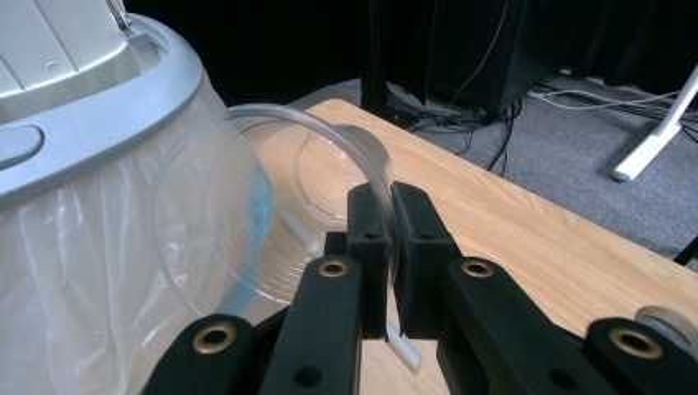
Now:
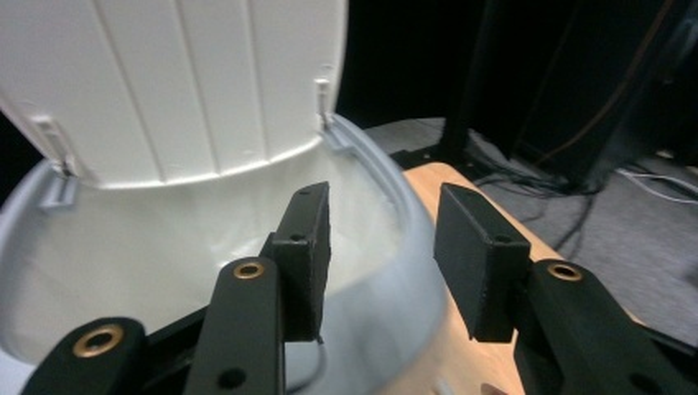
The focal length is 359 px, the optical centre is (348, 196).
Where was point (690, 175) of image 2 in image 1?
[590, 85]
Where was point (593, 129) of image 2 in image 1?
[494, 56]
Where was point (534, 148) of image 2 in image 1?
[448, 88]
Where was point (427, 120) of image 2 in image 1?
[344, 84]
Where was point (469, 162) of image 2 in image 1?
[395, 114]
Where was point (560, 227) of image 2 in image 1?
[486, 155]
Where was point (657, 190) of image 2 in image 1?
[564, 103]
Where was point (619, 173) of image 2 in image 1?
[530, 96]
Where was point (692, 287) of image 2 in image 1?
[603, 178]
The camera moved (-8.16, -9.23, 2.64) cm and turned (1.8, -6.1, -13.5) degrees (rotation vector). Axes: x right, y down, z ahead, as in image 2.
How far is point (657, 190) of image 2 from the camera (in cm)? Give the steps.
In image 1: (564, 103)
Lens distortion: small
With the camera's turn undone = (564, 103) rotated by (-1.8, 6.1, 13.5) degrees = (634, 169)
Parallax in x = 634 − 657 = -23 px
Pixels from centre = 634 − 348 = 286 px
Depth = (focal length × move right − pixels from centre × move ahead) ÷ parallax = (359 × (-8.16) − 286 × 2.64) ÷ (-23) = (-2929.44 − 755.04) ÷ (-23) = -3684.48 ÷ (-23) = 160.2 cm
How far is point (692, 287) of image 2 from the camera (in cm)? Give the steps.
In image 1: (603, 178)
Lens distortion: small
With the camera's turn undone = (603, 178) rotated by (-1.8, 6.1, 13.5) degrees = (661, 258)
Parallax in x = 661 − 692 = -31 px
Pixels from centre = 661 − 348 = 313 px
Depth = (focal length × move right − pixels from centre × move ahead) ÷ parallax = (359 × (-8.16) − 313 × 2.64) ÷ (-31) = (-2929.44 − 826.32) ÷ (-31) = -3755.76 ÷ (-31) = 121.2 cm
